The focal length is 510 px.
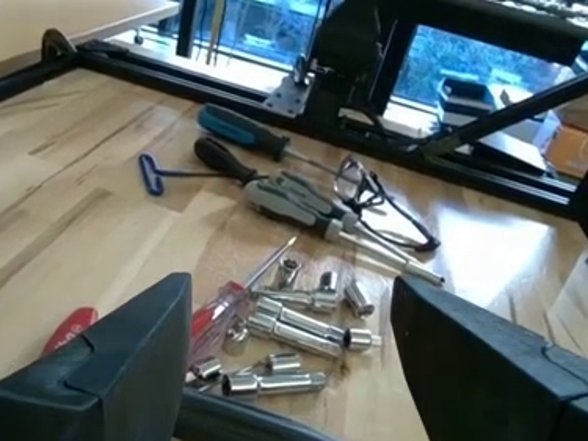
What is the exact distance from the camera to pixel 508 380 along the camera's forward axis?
7.0 centimetres

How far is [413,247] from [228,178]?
0.21 m

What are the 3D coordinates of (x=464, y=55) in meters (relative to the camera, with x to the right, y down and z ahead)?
(1.158, -1.130, 3.601)

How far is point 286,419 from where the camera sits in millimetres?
298

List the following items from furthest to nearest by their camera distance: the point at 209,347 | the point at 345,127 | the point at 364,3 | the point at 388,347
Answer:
the point at 345,127
the point at 364,3
the point at 388,347
the point at 209,347

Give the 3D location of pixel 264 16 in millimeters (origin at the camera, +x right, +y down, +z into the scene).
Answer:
(-203, -1345, 3321)

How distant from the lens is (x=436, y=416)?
0.09m

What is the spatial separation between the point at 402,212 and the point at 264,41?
3.07 m

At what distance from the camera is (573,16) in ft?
2.99

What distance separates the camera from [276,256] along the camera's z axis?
465mm

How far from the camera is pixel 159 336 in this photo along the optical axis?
0.08 meters

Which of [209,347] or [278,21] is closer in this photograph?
[209,347]

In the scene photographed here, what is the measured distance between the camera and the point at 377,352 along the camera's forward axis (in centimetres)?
39.7

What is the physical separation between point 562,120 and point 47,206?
3.19 m

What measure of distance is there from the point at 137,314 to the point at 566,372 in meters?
0.06

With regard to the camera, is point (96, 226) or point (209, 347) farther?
point (96, 226)

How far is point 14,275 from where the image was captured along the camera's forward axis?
0.36 meters

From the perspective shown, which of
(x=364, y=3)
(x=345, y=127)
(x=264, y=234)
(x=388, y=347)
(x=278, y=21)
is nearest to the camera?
(x=388, y=347)

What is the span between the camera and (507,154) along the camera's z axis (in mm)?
762

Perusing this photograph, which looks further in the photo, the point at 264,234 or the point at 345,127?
the point at 345,127

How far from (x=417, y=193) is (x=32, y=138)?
1.514ft

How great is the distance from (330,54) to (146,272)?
1.277ft

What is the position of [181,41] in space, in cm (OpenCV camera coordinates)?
(-54.9, -86.5, 239.3)
